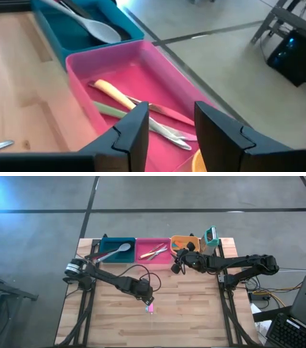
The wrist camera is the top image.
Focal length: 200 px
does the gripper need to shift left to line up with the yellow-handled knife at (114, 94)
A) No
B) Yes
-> B
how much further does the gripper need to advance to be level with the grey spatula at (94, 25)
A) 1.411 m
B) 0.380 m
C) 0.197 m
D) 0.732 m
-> B
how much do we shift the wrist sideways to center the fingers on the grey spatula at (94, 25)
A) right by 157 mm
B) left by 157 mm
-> B
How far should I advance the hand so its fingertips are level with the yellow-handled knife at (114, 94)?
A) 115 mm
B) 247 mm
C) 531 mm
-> B
